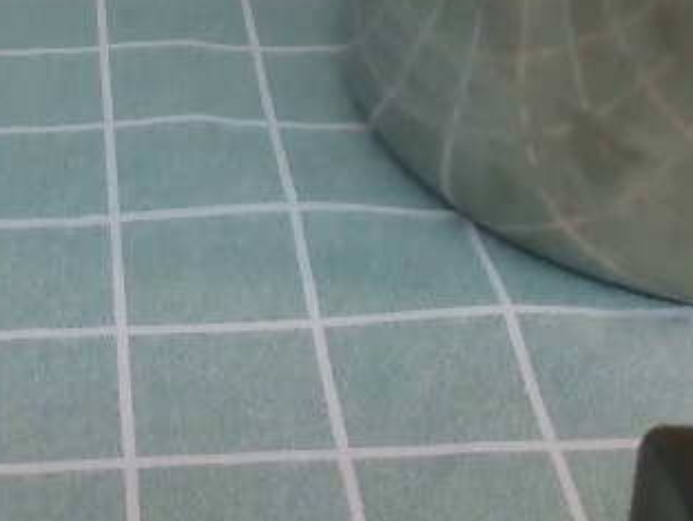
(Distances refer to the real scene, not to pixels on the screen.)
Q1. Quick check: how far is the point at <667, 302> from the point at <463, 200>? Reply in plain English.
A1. About 6.0 cm apart.

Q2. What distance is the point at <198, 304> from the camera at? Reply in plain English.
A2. 34.8 cm, roughly.

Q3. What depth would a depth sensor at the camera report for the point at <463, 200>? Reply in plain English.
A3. Its depth is about 37.7 cm.

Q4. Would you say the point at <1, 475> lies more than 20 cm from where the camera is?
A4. Yep

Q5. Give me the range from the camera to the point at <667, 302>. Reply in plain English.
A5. About 37.1 cm from the camera.

